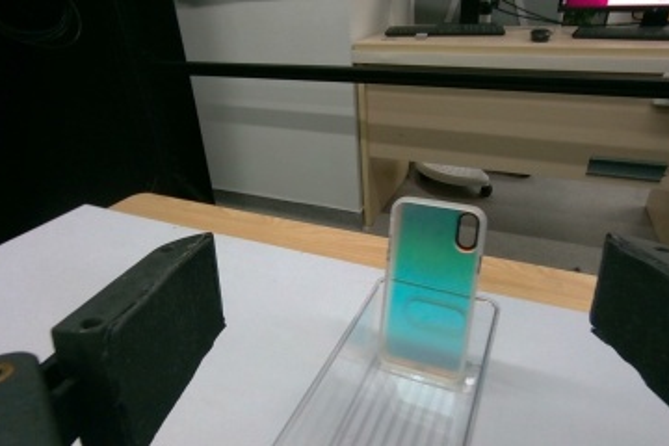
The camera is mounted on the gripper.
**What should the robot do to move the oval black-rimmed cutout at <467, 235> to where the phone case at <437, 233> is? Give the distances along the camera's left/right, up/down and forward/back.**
left by 0.022 m, up by 0.001 m and forward by 0.006 m

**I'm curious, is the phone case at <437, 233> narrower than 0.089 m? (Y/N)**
Y

